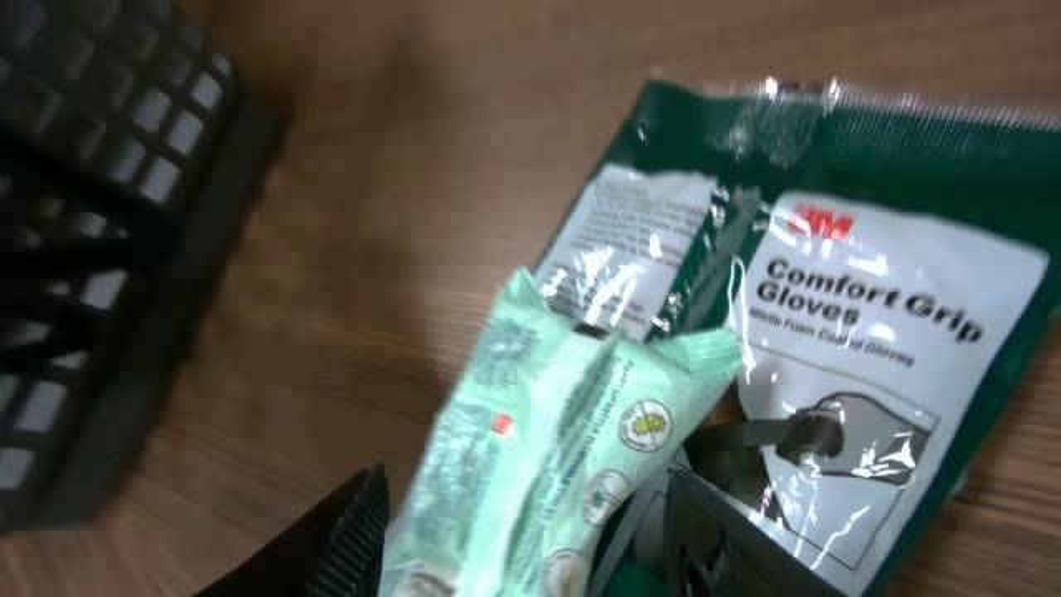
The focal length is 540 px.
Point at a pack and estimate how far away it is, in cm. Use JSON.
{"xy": [819, 216], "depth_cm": 14.7}
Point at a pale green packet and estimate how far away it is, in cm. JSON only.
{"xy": [572, 412], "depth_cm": 13.3}
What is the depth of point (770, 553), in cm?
6.4
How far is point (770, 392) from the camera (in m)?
0.137
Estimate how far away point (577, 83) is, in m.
0.245
